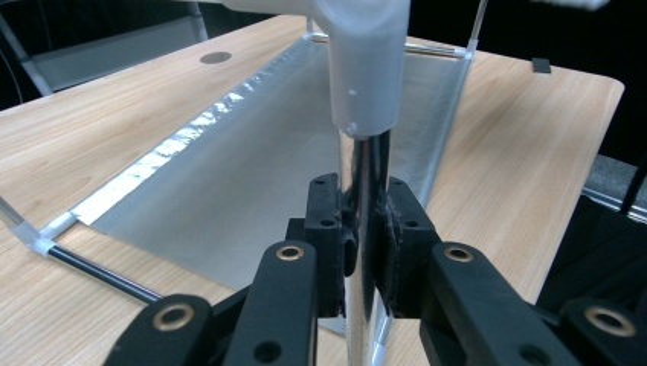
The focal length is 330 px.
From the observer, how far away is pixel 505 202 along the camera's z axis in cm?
26.5

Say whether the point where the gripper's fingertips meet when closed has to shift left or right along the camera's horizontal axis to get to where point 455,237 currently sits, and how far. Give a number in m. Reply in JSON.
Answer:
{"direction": "right", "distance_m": 0.086}

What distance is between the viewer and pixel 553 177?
0.931ft

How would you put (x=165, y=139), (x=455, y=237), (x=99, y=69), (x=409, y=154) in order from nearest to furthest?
(x=455, y=237)
(x=409, y=154)
(x=165, y=139)
(x=99, y=69)

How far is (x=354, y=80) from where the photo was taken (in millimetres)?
67

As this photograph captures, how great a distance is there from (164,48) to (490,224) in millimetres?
1758

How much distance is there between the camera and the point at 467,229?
0.245m

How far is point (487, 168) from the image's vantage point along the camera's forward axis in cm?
29.7

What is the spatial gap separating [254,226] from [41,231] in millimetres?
173

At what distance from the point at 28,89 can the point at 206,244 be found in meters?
1.629

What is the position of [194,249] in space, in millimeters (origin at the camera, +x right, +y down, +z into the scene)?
(-94, 49, 243)

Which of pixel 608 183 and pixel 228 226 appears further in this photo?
pixel 608 183

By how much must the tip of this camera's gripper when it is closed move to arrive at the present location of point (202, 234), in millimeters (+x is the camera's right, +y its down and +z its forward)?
(-103, 33, 141)

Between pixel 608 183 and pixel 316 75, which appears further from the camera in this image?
pixel 608 183

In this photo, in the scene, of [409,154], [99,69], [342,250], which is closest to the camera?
[342,250]

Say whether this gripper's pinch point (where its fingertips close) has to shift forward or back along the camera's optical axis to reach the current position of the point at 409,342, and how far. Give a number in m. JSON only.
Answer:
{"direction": "forward", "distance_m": 0.073}

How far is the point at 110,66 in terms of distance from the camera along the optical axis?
4.843 ft

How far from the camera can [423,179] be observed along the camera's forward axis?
0.289m

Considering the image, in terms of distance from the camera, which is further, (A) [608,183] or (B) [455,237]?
(A) [608,183]

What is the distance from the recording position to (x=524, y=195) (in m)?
0.269

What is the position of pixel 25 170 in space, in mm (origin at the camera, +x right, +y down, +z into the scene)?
(-297, -13, 327)

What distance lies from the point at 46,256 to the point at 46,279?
2.3 centimetres

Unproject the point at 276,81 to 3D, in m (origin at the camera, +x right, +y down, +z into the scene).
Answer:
(-0.062, -0.138, 0.451)

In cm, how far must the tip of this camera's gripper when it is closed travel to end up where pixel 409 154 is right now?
21.9

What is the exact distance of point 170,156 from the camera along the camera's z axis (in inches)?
13.08

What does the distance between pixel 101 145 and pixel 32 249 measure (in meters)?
0.141

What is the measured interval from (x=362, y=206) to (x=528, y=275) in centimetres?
18.9
